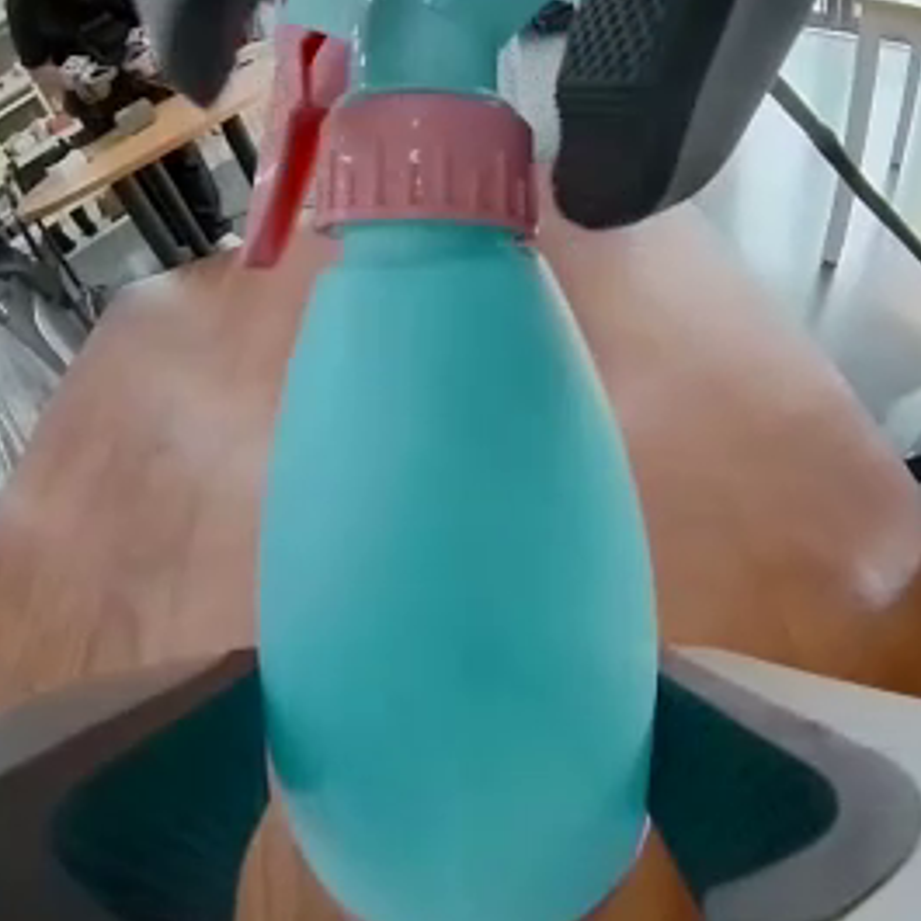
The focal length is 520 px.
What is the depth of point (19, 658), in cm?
23.8
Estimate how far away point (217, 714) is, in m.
0.063
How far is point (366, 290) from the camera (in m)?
0.062
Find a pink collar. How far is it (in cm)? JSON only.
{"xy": [439, 168], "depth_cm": 5.8}
